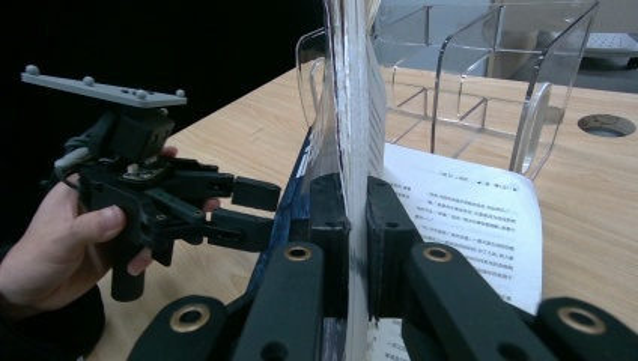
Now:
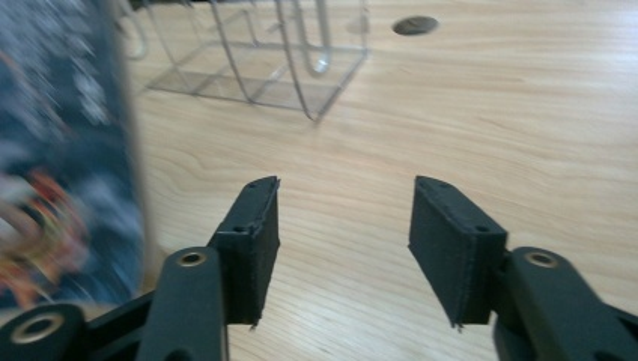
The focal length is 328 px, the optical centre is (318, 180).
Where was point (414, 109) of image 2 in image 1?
[619, 223]
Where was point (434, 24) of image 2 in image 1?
[630, 127]
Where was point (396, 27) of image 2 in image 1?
[579, 122]
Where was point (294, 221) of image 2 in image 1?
hidden
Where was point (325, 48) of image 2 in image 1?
[503, 135]
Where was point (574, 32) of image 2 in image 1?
out of view
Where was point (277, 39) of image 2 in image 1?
[449, 116]
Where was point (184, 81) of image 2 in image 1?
hidden
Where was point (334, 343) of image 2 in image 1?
out of view
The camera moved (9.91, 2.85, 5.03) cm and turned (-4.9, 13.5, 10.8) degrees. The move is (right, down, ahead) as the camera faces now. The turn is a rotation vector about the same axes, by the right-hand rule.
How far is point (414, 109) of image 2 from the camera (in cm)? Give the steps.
Same point in image 1: (619, 223)
Lens distortion: small
Without the rotation = (619, 223) rotated by (4.9, -13.5, -10.8) degrees = (500, 149)
Disparity in x = 500 - 414 = 86 px
Pixels from centre = 500 - 318 = 182 px
Depth = (focal length * move right - pixels from centre * move ahead) / disparity = (328 * 9.91 - 182 * 5.03) / 86 = (3250.48 - 915.46) / 86 = 2335.02 / 86 = 27.2 cm
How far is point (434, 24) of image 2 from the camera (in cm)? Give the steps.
Same point in image 1: (630, 127)
Lens distortion: small
Without the rotation = (630, 127) rotated by (4.9, -13.5, -10.8) degrees = (498, 66)
Disparity in x = 498 - 434 = 64 px
Pixels from centre = 498 - 318 = 180 px
Depth = (focal length * move right - pixels from centre * move ahead) / disparity = (328 * 9.91 - 180 * 5.03) / 64 = (3250.48 - 905.4) / 64 = 2345.08 / 64 = 36.6 cm
